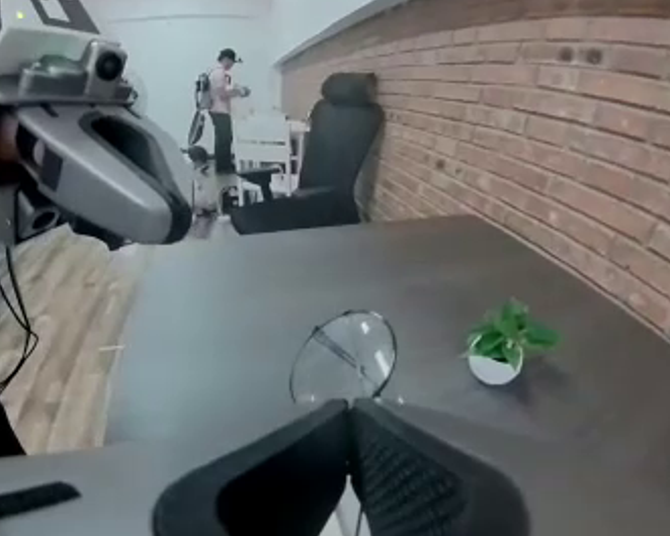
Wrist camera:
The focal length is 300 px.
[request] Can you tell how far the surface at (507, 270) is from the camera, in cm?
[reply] roughly 55.9 centimetres
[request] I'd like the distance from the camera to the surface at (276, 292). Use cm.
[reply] roughly 47.1 centimetres
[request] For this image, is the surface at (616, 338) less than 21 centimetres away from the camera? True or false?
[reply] false
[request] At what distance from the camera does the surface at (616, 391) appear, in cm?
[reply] roughly 29.7 centimetres
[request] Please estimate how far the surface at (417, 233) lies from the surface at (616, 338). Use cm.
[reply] roughly 44.8 centimetres
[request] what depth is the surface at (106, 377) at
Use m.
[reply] roughly 1.157 metres
